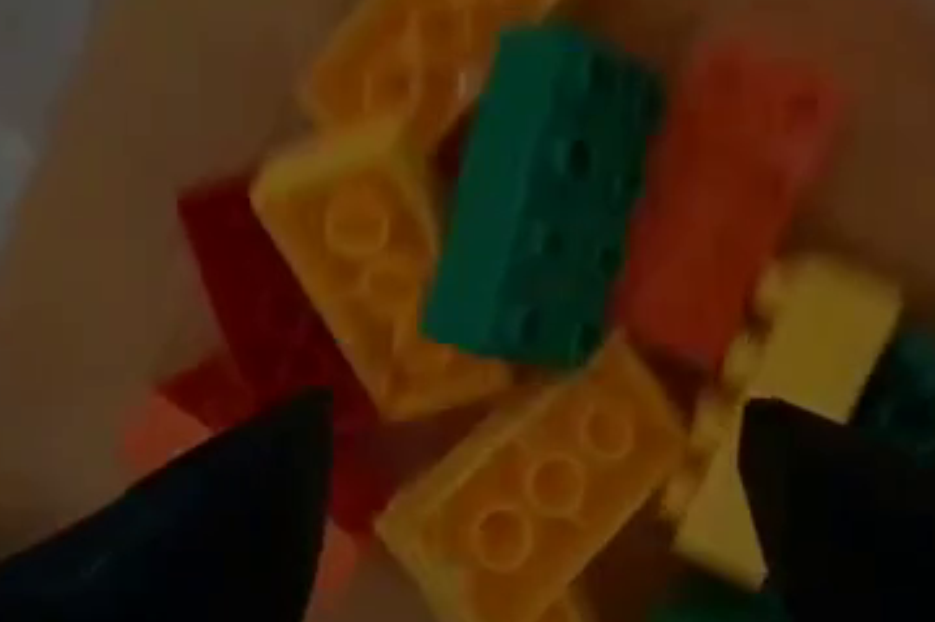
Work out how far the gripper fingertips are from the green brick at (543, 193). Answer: ~0.058 m.
